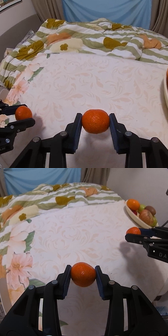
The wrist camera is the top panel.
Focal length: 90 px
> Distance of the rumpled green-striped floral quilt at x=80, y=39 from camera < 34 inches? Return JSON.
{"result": true}
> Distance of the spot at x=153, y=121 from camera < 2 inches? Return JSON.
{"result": false}
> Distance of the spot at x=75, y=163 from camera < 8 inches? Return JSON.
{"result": true}
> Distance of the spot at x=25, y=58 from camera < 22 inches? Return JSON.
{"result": false}
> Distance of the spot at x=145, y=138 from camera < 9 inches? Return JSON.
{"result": true}
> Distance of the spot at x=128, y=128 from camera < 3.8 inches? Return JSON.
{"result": false}
